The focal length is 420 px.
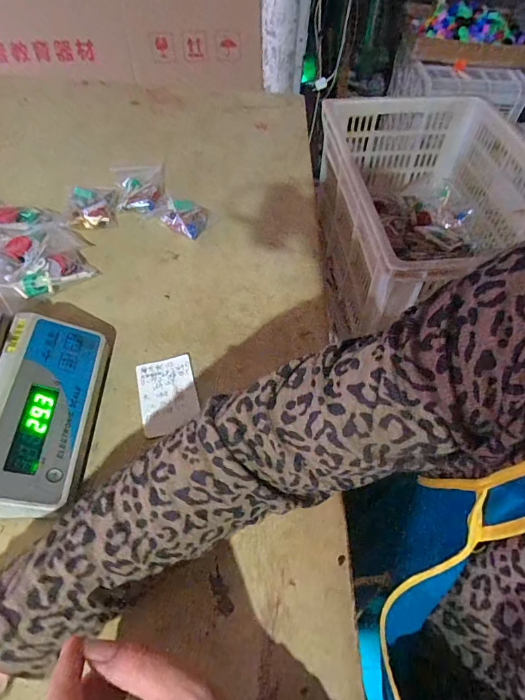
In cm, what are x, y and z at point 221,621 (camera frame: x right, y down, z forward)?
(-3.3, 21.5, 33.6)

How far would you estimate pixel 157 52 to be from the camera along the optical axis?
1327mm

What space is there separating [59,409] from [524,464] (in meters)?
0.371

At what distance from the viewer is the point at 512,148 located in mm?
708

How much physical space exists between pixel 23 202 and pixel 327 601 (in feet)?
2.167

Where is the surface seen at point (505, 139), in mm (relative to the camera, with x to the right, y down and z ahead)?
(417, -361, 727)

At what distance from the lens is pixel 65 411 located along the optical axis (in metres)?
0.399

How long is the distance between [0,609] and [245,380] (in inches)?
11.14

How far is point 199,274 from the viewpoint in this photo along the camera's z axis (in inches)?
22.04

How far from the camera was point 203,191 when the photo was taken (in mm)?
681

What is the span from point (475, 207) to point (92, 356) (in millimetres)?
745

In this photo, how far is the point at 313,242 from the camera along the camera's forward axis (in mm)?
619

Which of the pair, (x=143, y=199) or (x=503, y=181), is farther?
(x=503, y=181)

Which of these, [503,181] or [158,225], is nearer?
[158,225]

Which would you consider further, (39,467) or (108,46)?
(108,46)

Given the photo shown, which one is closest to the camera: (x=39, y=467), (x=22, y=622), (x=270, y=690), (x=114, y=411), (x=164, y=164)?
(x=22, y=622)

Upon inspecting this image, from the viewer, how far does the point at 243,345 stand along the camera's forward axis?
50.1 cm

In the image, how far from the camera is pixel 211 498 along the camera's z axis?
0.281 m

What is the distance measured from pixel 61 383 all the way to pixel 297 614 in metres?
0.295

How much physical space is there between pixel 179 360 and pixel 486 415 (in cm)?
33.1

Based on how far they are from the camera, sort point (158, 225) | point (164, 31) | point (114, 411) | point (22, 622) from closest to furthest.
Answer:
point (22, 622)
point (114, 411)
point (158, 225)
point (164, 31)

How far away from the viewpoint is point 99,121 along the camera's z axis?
77.9 cm

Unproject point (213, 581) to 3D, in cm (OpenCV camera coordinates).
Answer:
(-4.0, 19.3, 35.2)
